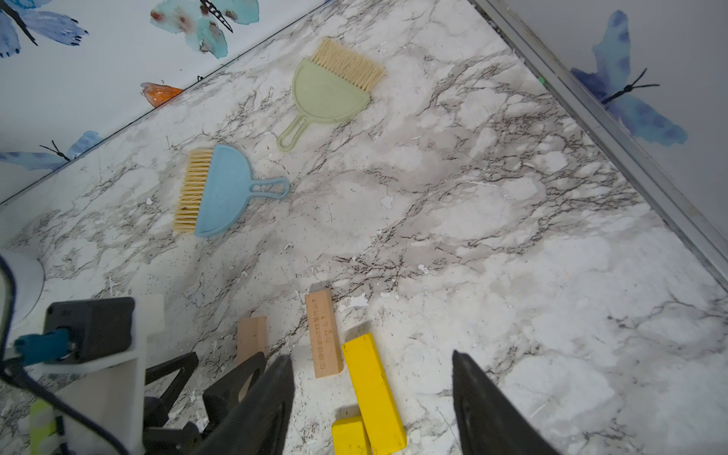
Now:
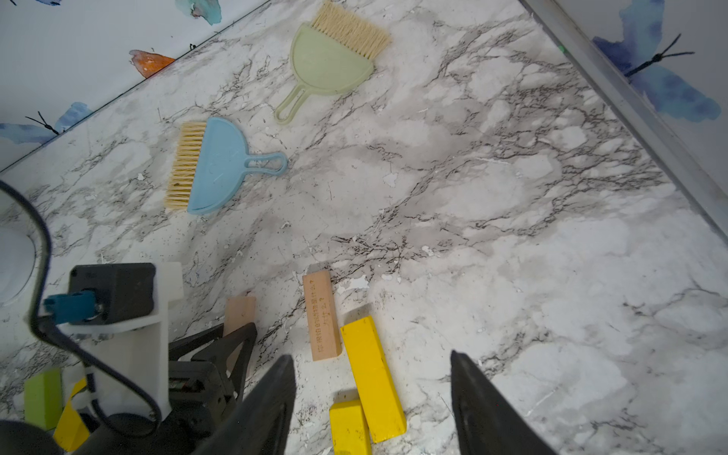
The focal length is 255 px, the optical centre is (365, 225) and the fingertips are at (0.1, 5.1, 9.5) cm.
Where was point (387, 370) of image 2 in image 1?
[387, 385]
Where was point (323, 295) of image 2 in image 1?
[324, 313]
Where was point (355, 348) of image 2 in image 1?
[356, 364]
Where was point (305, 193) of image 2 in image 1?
[306, 216]
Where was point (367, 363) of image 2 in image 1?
[368, 378]
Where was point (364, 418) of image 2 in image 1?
[365, 433]
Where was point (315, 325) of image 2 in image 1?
[317, 343]
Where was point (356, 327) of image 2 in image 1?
[356, 344]
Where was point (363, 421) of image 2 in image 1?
[364, 436]
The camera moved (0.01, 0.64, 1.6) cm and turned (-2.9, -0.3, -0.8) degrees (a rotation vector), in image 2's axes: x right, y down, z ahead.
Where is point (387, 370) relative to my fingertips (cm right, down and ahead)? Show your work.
Match in image 1: (387, 385)
Lens distortion: small
Corrected for the turn = (387, 385) rotated by (2.9, 0.3, 0.8) degrees = (386, 368)
Disparity in y = 368 − 370 = -2 px, too small to triangulate
Estimated depth ≈ 22.4 cm
Right of the camera ≈ 1.9 cm
Down from the camera ≈ 11.9 cm
Offset = (right, down, depth) − fingertips = (1.9, 11.9, 22.4) − (0.1, 5.1, 9.5) = (1.8, 6.8, 12.9) cm
Between the fingers? no
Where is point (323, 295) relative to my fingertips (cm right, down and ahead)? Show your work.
Match in image 1: (324, 313)
Lens distortion: small
Corrected for the turn = (324, 313) rotated by (2.9, 0.3, 0.8) degrees = (325, 298)
Disparity in y = 298 − 295 = 3 px, too small to triangulate
Estimated depth ≈ 24.9 cm
Right of the camera ≈ -4.1 cm
Down from the camera ≈ 6.4 cm
Offset = (right, down, depth) − fingertips = (-4.1, 6.4, 24.9) − (0.1, 5.1, 9.5) = (-4.2, 1.3, 15.4) cm
Between the fingers? no
